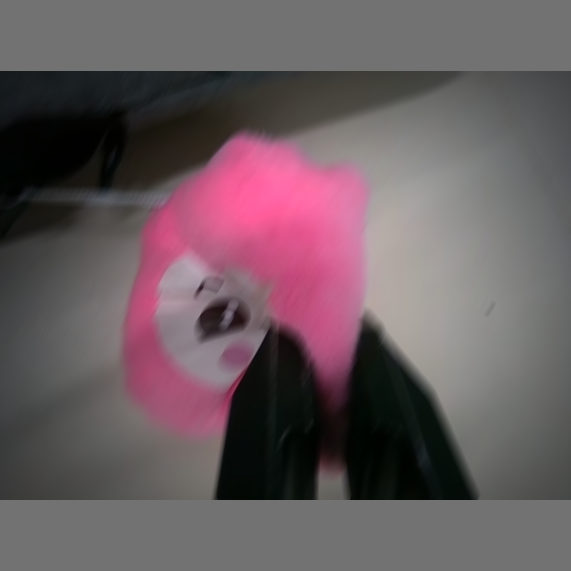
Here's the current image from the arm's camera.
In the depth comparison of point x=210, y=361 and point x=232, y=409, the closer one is point x=232, y=409.
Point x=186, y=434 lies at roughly 11.5 cm from the camera.
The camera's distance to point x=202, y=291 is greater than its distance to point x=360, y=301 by 2.9 cm.
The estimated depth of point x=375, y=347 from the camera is 6.8 cm.
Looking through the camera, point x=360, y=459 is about 6.3 cm away.
